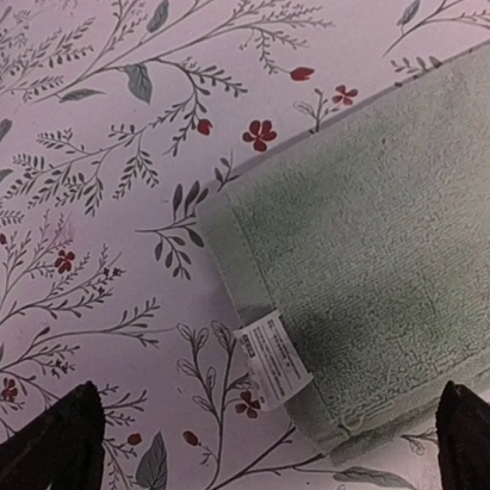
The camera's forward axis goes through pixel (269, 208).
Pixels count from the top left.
Operator: Tell me the x, y, z offset in inches from the gripper's fingertips to the white care label, along camera axes x right, y down, z forward.
Robot: (0.1, 0.2, 1.7)
